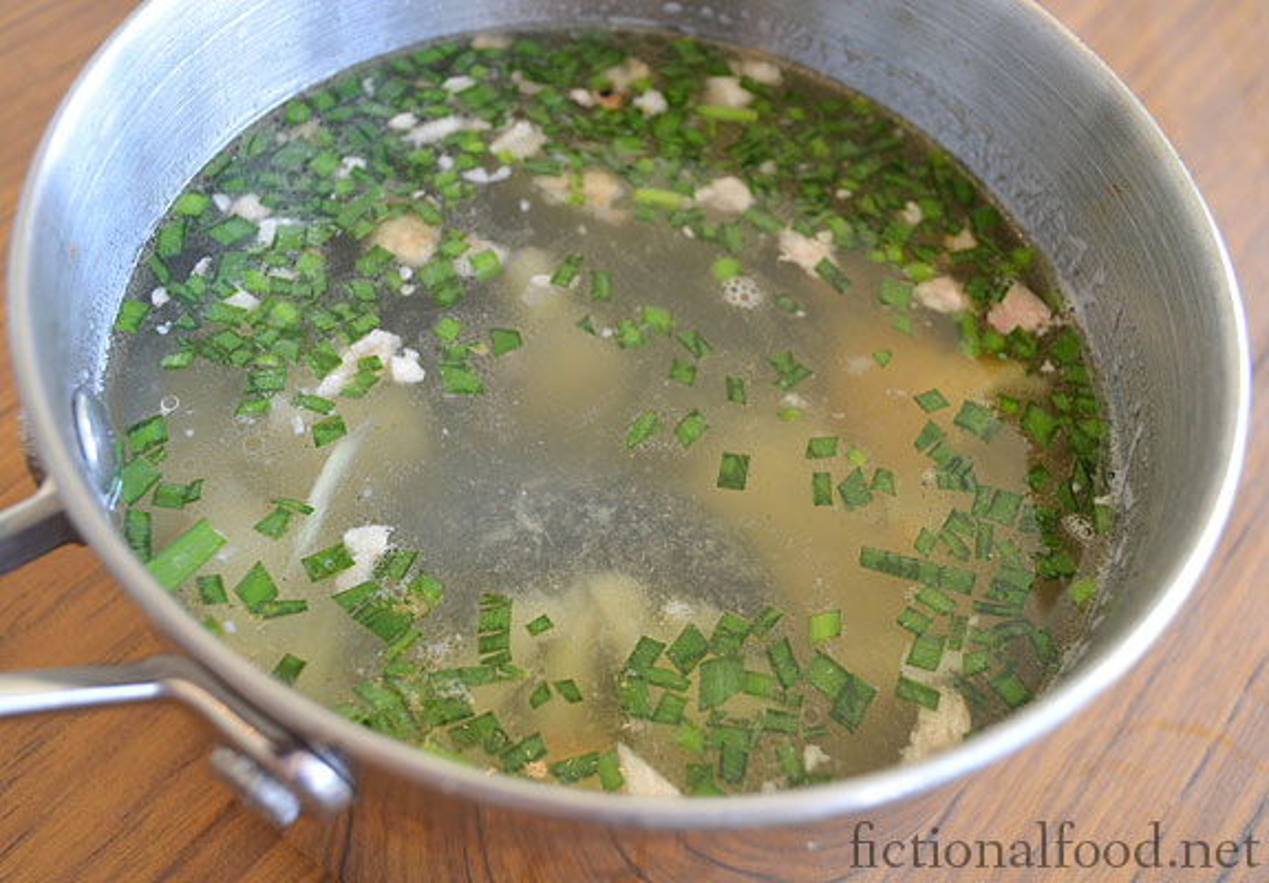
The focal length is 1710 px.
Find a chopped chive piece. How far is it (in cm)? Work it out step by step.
Location: (186, 555)
Edges: (157, 579), (215, 530)
Span in the image = √((215 − 157)² + (579 − 530)²) = 76 px
Actual span ≈ 1.3 cm
Depth = focal length × actual span ÷ span in the image = 1710 × 1.3 ÷ 76 = 29.2 cm
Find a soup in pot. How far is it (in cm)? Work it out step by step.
Location: (610, 413)
Edges: (115, 325), (1104, 511)
Span in the image = √((1104 − 115)² + (511 − 325)²) = 1006 px
Actual span ≈ 18.3 cm
Depth = focal length × actual span ÷ span in the image = 1710 × 18.3 ÷ 1006 = 31.1 cm
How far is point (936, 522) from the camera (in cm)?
30.7
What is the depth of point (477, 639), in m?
0.284
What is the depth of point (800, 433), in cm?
31.4
